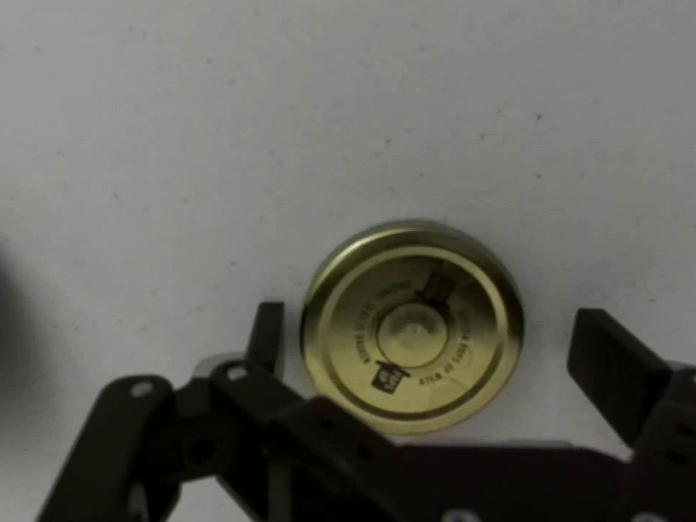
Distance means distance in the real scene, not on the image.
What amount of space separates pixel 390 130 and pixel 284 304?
0.190 ft

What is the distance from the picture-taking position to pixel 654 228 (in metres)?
0.158

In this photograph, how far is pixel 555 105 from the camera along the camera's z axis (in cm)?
14.7

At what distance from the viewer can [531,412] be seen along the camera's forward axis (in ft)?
0.565

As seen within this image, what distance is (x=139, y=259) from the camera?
0.505 feet

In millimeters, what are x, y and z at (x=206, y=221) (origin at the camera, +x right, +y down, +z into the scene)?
(-41, -11, 152)

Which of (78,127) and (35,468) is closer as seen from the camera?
(78,127)

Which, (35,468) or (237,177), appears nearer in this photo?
(237,177)

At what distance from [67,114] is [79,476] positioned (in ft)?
0.331

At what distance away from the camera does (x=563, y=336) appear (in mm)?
165

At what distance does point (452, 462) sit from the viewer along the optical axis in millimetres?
89

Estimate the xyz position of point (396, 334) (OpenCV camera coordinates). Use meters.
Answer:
(0.014, 0.021, 0.153)

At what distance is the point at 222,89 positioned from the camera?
143 millimetres

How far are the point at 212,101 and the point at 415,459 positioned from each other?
0.106 metres

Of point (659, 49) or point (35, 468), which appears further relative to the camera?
point (35, 468)

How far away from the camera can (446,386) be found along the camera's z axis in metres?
0.157

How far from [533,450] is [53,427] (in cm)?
14.7

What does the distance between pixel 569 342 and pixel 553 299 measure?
16mm

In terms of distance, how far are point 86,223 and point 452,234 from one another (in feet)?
0.342

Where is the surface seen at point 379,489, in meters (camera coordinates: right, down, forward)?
(0.004, 0.032, 0.076)

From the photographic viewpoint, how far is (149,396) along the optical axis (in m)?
0.102
